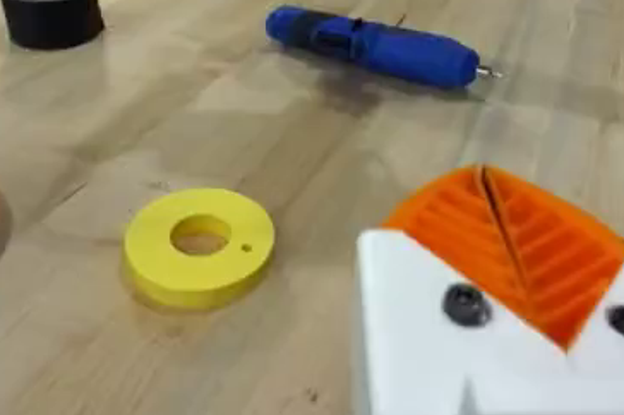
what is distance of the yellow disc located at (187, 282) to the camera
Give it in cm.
Its depth is about 34.5 cm.
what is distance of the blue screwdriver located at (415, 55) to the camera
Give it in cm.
Its depth is about 55.3 cm.
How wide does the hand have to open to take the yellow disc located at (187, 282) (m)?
My estimate is 0.084 m.
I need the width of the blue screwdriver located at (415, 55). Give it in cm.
Around 4.0 cm, I'd say.
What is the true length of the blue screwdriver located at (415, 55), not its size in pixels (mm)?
233 mm or so.
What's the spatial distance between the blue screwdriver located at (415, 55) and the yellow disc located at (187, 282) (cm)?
I get 30.4 cm.
